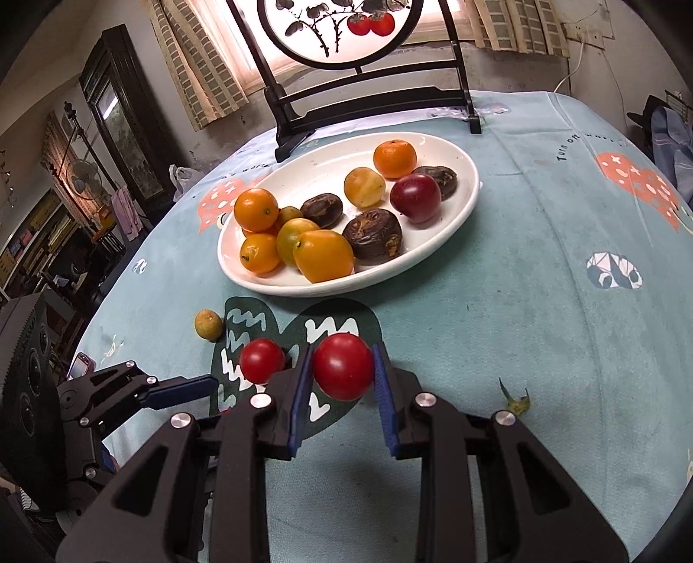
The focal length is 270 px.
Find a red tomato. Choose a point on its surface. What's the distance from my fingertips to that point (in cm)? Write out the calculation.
Where the fingertips would meet: pixel (345, 356), depth ≈ 12.9 cm
Red tomato: pixel (342, 360), depth ≈ 10.8 cm
Ahead = object depth - fingertip depth = 10.8 - 12.9 = -2.1 cm
Right of the fingertips ≈ -0.1 cm
Down from the fingertips ≈ -0.4 cm
Straight-line distance = sqrt(ahead^2 + right^2 + down^2) = sqrt((-2.1)^2 + (-0.1)^2 + (-0.4)^2) = 2.1 cm
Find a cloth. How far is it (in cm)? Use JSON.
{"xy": [559, 290], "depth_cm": 13.0}
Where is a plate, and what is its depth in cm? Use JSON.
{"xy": [316, 173], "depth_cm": 32.6}
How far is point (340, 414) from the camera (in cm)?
13.9
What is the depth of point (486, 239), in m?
0.18
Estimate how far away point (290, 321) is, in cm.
19.4
